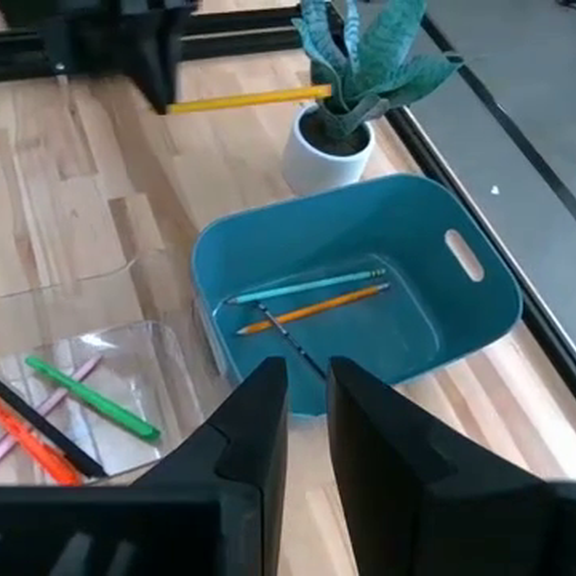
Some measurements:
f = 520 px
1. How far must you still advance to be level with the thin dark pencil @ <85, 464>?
The thin dark pencil @ <85, 464> is 26.4 cm ahead.
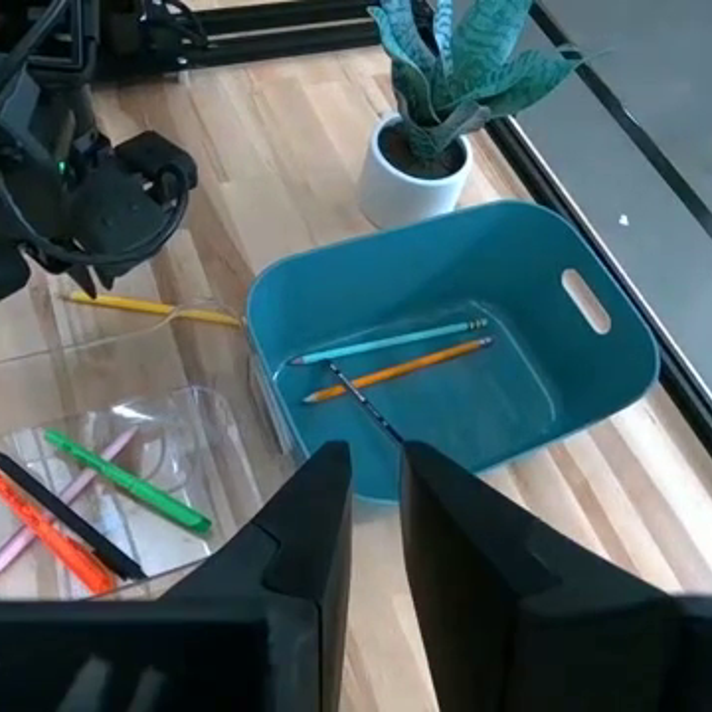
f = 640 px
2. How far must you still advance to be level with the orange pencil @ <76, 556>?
The orange pencil @ <76, 556> is 27.2 cm ahead.
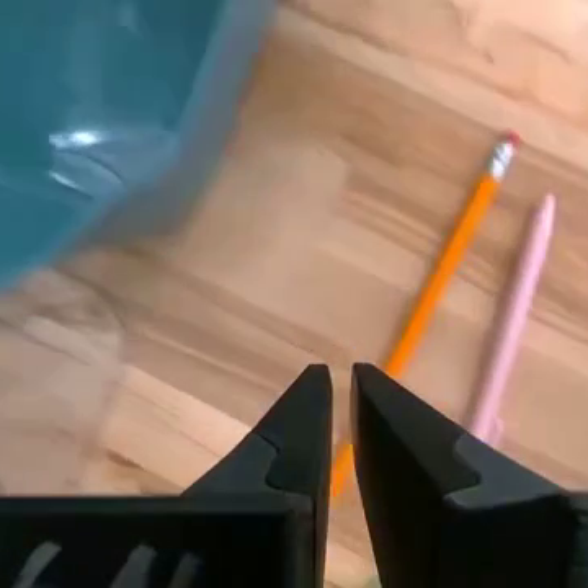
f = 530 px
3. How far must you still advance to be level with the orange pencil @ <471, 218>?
The orange pencil @ <471, 218> is 12.5 cm ahead.
